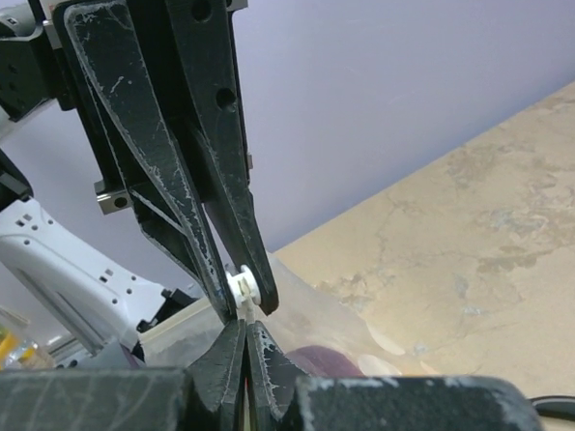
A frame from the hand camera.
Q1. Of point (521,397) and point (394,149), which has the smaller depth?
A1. point (521,397)

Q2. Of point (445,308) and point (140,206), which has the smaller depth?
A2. point (140,206)

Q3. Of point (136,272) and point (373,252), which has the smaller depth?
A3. point (373,252)

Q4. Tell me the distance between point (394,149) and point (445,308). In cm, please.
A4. 34.9 centimeters

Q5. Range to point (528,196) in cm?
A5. 55.5 centimeters

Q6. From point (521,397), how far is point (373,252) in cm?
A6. 59.0 centimeters

